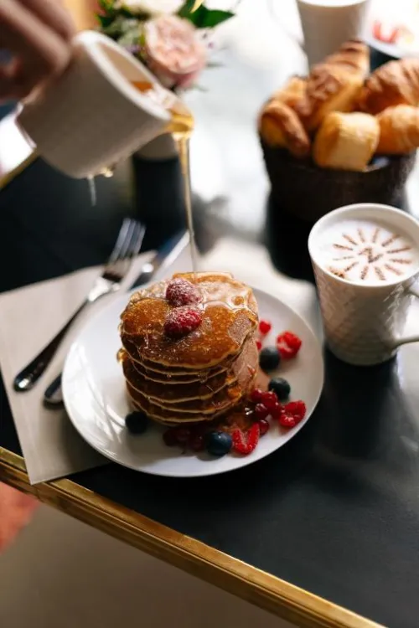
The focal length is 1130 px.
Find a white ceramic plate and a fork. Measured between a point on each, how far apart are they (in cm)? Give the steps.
White ceramic plate: pixel (148, 448), depth ~ 80.4 cm
Fork: pixel (95, 293), depth ~ 93.3 cm
Gap in the image plane ~ 12.4 cm
Depth gap = 93.3 - 80.4 = 12.9 cm
Total distance = sqrt(gap in the image plane**2 + depth gap**2) = sqrt(12.4**2 + 12.9**2) = 17.9 cm
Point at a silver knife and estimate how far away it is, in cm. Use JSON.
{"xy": [141, 280], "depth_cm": 94.1}
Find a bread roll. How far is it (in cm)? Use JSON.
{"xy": [328, 94], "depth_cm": 93.3}
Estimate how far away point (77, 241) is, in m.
0.990
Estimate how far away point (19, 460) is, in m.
0.815
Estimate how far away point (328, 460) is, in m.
0.798
